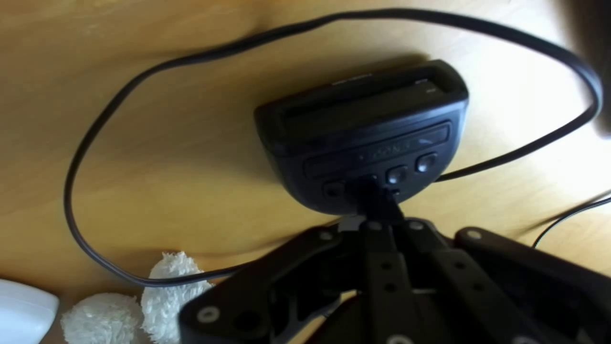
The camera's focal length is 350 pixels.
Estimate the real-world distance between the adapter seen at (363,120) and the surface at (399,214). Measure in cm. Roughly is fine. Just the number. 4
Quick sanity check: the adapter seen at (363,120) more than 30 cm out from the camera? No
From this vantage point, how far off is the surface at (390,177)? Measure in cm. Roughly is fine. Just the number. 16
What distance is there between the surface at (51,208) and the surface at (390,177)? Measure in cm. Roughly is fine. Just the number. 17
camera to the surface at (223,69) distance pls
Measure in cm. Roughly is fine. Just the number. 16
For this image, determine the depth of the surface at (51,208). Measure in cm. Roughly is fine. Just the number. 18
